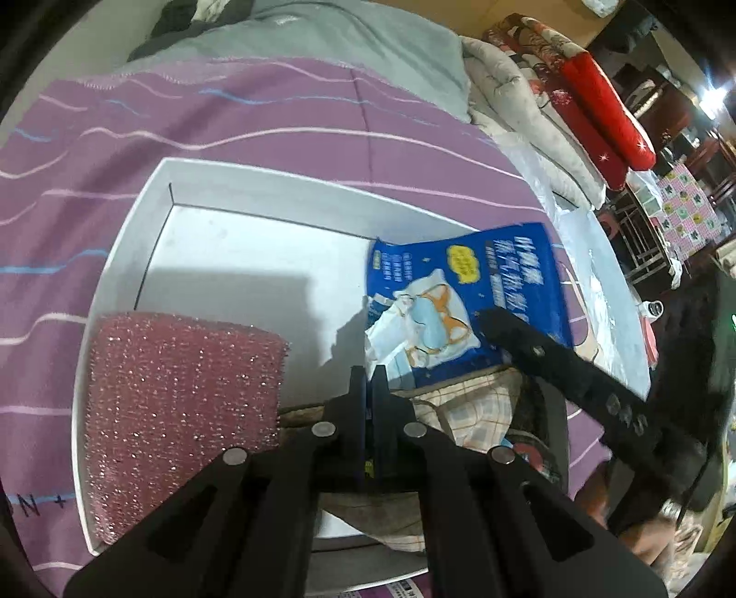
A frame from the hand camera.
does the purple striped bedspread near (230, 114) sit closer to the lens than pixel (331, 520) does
no

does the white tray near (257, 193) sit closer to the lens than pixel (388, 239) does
yes

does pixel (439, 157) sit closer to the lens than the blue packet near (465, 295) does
no

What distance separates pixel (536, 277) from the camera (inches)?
5.6

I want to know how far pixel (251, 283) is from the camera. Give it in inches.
5.6

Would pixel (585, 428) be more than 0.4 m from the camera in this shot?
no

